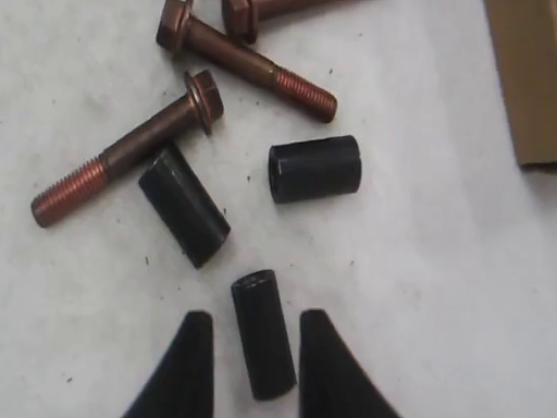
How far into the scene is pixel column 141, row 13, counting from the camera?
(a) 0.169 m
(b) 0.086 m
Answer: (a)
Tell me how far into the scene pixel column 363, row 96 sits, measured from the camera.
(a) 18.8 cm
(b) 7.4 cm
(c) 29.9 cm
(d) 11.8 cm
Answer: (a)
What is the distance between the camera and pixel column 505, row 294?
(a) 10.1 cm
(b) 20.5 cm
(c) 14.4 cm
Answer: (b)
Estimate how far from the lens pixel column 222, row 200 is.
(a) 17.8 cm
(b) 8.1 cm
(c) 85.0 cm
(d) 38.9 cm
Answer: (a)
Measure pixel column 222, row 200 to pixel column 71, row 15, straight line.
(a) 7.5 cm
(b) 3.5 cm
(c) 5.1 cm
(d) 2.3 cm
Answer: (a)
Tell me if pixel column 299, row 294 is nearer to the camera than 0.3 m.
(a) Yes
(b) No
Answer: (a)
